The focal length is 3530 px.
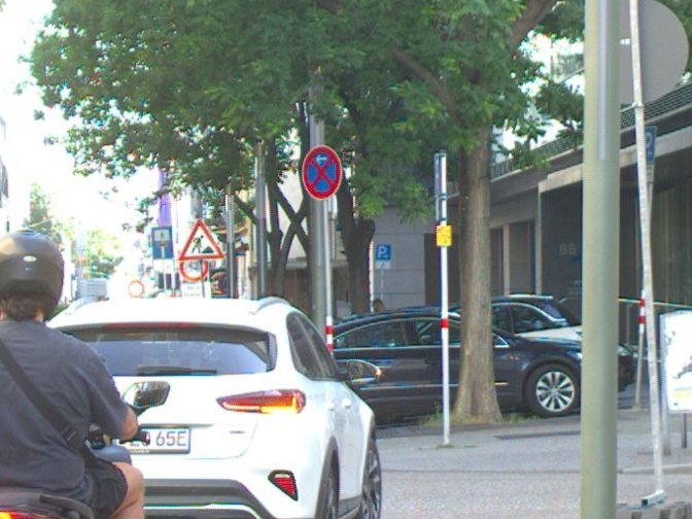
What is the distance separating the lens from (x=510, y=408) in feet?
131

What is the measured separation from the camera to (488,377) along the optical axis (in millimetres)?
39797

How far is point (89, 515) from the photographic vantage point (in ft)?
35.6

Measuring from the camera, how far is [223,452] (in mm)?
17221
